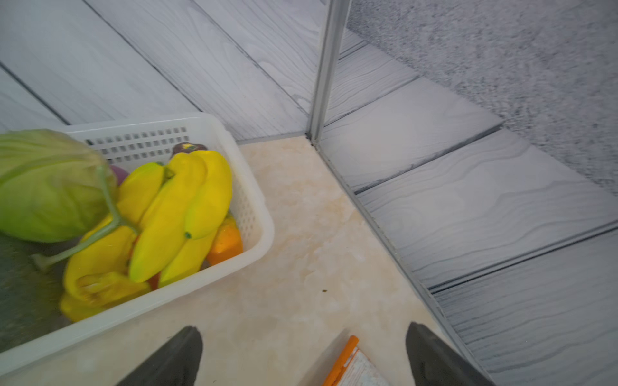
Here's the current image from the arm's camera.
How far away is the orange snack packet @ 347,368 from the hand's fingertips? No need to be exact. -> 20 cm
